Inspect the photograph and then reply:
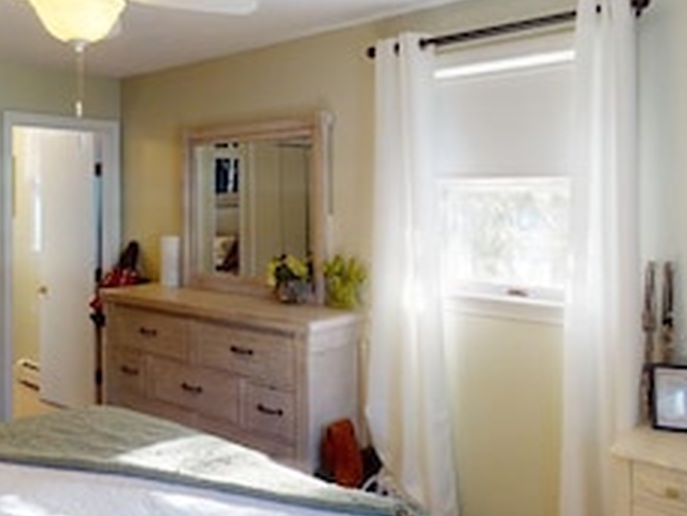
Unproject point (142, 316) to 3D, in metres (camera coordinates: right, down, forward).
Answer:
(-1.06, 0.31, 4.08)

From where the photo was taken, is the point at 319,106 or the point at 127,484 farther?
the point at 319,106

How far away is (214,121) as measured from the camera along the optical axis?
173 inches

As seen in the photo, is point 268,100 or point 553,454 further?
point 268,100

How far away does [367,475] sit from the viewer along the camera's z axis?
11.9 feet

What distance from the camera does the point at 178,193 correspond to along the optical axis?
182 inches

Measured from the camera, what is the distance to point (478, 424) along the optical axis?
11.3ft

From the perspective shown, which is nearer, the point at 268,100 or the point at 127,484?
the point at 127,484

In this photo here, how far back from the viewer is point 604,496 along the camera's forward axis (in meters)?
3.04

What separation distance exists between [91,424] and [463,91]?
2031 mm

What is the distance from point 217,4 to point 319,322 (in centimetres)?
158

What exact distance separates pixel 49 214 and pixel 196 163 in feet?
4.96

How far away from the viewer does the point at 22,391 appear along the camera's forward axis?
236 inches

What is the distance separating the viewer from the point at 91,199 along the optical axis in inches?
195

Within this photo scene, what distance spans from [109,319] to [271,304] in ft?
3.19

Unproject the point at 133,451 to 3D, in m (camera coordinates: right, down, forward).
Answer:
(-0.59, 0.54, 2.16)

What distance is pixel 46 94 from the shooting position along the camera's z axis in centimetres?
456

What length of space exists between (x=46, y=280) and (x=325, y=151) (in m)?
2.63

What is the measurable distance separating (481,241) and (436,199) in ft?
0.84

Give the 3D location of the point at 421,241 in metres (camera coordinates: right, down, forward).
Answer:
(0.30, -0.06, 3.45)

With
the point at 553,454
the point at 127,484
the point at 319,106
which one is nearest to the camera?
the point at 127,484

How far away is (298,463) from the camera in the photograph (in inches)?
136

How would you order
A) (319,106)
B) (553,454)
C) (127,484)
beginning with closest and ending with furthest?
(127,484) → (553,454) → (319,106)
